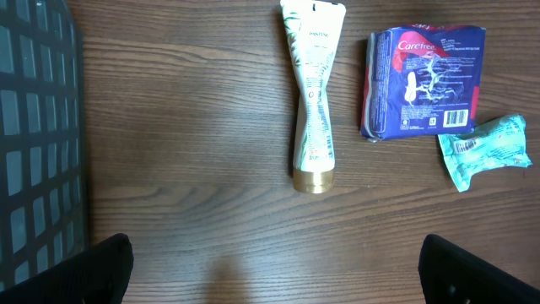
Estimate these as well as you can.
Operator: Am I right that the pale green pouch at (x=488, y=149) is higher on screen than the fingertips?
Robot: Yes
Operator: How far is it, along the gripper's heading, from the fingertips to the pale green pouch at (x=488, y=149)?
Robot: ~252 mm
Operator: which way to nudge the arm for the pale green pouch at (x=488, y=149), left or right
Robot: Right
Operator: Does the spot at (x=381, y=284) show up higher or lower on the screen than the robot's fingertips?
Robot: Lower
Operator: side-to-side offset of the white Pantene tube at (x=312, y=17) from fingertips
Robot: 44 mm to the right
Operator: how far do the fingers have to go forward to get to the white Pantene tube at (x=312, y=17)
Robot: ~249 mm
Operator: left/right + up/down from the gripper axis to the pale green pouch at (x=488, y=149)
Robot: 285 mm to the right, 80 mm down
